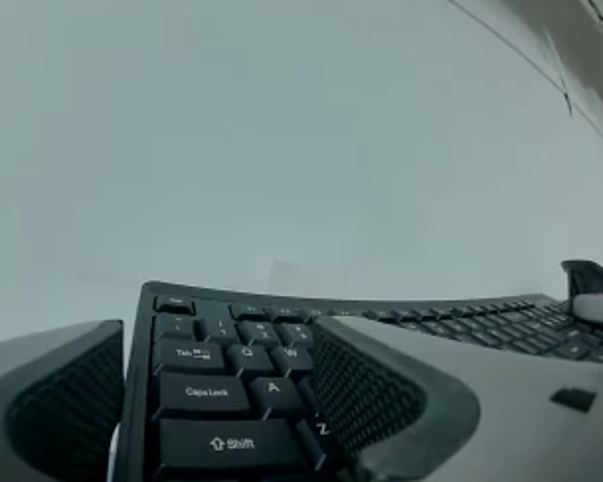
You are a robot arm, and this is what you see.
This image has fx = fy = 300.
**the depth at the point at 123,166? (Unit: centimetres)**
43.3 cm

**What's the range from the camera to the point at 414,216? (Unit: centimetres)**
72.2 cm

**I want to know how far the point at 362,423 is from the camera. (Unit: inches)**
3.2 in

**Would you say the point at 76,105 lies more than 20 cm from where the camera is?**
yes

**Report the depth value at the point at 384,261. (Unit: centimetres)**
67.2 cm

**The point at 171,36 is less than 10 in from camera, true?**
no

